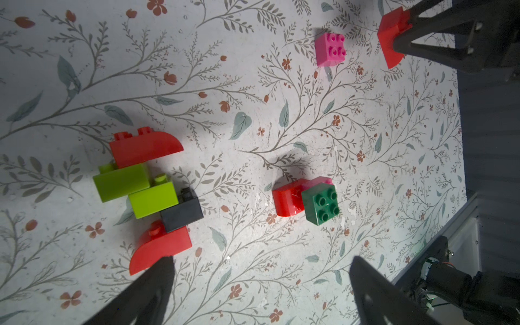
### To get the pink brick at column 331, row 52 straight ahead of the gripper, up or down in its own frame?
up

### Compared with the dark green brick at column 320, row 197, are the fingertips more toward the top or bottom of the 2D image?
Bottom.

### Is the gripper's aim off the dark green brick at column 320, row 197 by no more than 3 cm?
No.

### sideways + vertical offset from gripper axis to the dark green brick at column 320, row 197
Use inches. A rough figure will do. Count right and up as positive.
[2, -1]

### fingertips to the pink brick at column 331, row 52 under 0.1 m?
No.

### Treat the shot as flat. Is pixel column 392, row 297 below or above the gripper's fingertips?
Below.

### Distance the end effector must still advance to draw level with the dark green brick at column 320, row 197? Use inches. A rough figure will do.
3

